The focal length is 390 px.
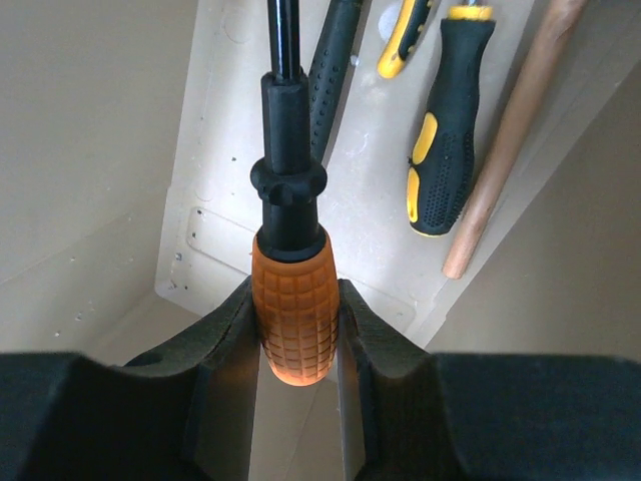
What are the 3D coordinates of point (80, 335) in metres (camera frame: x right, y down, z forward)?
(-0.141, 0.058, 0.230)

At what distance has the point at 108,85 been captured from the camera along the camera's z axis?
0.158m

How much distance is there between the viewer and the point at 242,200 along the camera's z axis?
9.70 inches

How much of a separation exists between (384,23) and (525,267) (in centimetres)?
12.7

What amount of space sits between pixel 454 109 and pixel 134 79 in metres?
0.140

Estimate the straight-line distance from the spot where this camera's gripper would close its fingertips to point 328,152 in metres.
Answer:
0.093

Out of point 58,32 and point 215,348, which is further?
point 58,32

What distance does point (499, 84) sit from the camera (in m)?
0.176

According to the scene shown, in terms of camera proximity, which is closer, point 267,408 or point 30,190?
point 30,190

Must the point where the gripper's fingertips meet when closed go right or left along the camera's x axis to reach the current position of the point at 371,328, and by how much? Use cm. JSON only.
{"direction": "right", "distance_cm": 1.9}

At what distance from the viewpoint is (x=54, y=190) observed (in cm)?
15.6

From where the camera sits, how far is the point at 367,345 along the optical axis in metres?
0.085

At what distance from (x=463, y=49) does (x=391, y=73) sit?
0.033 m

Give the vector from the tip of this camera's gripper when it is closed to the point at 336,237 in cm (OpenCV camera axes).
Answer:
(1.8, -2.0, 9.2)

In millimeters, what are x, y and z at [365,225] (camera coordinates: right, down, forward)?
(28, -7, 231)

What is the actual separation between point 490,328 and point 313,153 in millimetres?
122

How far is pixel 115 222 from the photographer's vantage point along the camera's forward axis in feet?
0.686

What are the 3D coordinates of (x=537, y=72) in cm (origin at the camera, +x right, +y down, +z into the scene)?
(9.1, -6.9, 16.0)

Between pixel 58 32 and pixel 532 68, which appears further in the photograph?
pixel 532 68

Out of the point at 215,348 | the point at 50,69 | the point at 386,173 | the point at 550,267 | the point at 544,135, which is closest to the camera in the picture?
the point at 215,348

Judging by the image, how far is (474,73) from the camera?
15.9 centimetres

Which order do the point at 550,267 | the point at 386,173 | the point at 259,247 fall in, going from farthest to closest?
the point at 386,173
the point at 550,267
the point at 259,247

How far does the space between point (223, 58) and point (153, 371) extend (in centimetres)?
18.2

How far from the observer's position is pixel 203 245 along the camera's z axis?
273 mm

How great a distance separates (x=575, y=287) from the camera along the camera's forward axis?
134 mm

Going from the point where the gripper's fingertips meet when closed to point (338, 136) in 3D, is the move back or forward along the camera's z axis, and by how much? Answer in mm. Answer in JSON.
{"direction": "forward", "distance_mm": 58}
